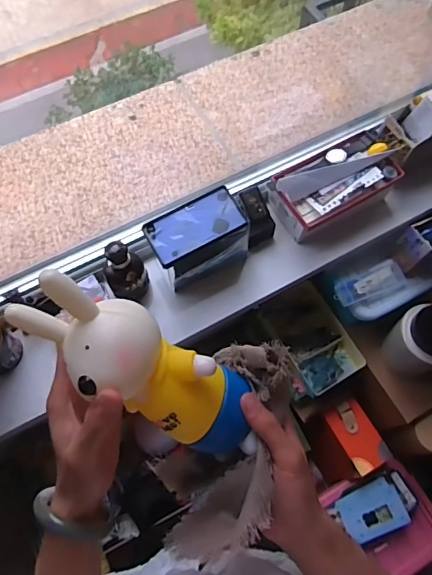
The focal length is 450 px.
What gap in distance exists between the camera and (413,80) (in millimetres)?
837

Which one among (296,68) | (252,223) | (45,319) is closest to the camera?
(45,319)

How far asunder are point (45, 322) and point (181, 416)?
12.4 centimetres

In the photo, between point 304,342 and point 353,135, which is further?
point 304,342

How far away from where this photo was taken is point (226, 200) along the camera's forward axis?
25.15 inches

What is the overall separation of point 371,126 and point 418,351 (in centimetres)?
37.3

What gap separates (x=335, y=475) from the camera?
1.01 meters

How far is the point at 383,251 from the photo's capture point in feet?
2.62

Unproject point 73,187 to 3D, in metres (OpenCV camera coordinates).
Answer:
(-0.245, -0.173, 0.771)

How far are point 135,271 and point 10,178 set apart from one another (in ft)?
1.08

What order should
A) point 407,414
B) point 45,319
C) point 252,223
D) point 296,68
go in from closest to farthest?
1. point 45,319
2. point 252,223
3. point 407,414
4. point 296,68

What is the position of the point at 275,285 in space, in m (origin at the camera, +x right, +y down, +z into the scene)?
(0.101, -0.003, 0.751)

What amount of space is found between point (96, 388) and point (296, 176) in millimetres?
483

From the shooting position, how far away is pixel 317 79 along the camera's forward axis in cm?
87.0

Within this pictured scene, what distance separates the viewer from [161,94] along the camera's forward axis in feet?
2.81

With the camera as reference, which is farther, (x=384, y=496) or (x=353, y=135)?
(x=384, y=496)

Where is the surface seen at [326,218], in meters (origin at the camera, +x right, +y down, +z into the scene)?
(0.167, -0.105, 0.678)

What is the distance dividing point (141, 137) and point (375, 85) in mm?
454

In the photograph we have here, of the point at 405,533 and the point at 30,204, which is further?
the point at 405,533

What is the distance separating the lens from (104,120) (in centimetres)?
83.4

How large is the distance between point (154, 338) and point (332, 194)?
1.508 feet

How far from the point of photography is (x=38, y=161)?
2.612 ft

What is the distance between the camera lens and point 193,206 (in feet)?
2.09
